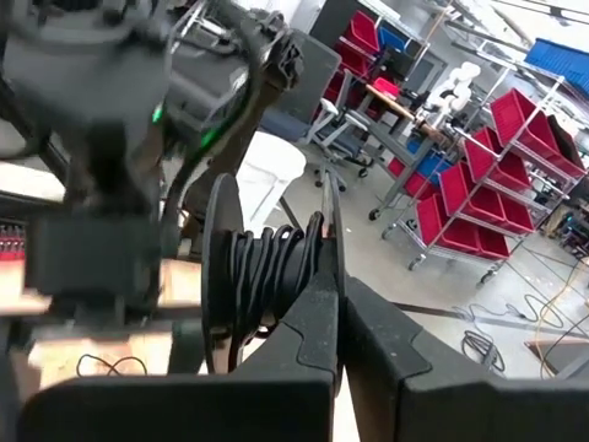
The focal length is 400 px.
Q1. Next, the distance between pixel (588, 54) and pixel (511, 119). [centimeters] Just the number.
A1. 59.2

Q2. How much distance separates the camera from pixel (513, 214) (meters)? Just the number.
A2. 3.461

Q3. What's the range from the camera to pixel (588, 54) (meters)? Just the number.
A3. 2.599

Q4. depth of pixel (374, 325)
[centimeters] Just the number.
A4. 7.5

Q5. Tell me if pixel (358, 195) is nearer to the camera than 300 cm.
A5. No

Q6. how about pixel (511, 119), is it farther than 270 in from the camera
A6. No

